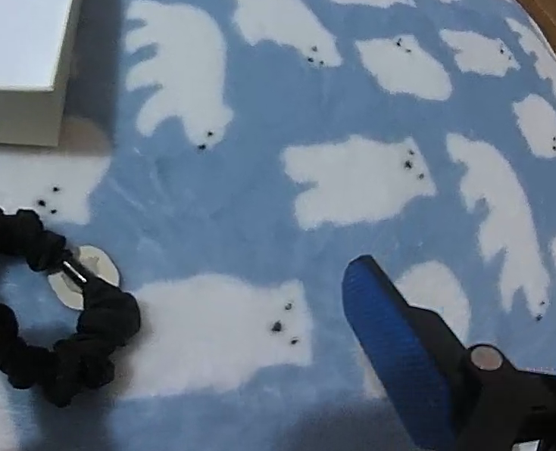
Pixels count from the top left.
<question>Distance of the spot at pixel (x=120, y=200) relative to the spot at pixel (x=182, y=371) in inches? Just the number.</question>
<answer>2.6</answer>
<question>How far away from the viewer does the spot at pixel (x=120, y=200) sit in inches? Just the number.</question>
<answer>6.5</answer>
<question>What's the additional depth of the spot at pixel (x=150, y=23) compared with the spot at pixel (x=9, y=54) in inches? Just the number.</question>
<answer>1.3</answer>
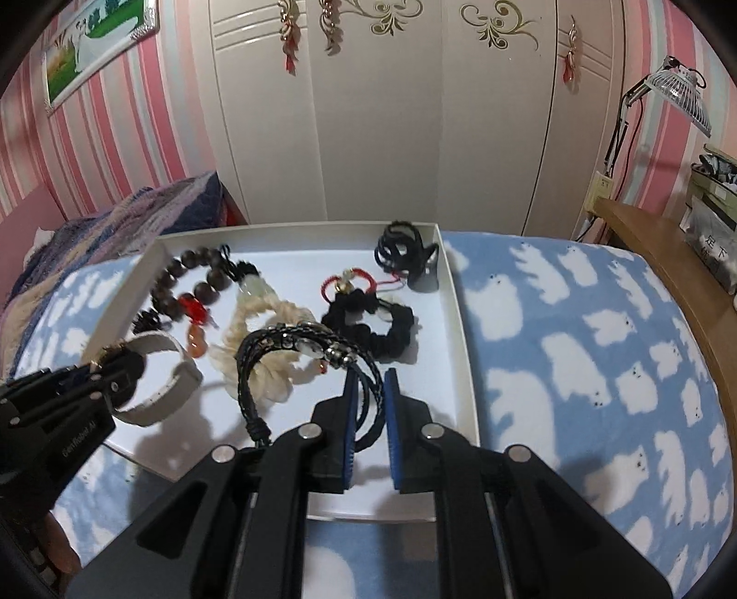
<question>Distance of the spot at pixel (x=608, y=320) relative to the spot at pixel (x=334, y=154) in inches? Just the number.</question>
<answer>35.0</answer>
<question>How far away from the viewer does the spot at pixel (x=608, y=320) sit in inches? Just the number.</question>
<answer>8.1</answer>
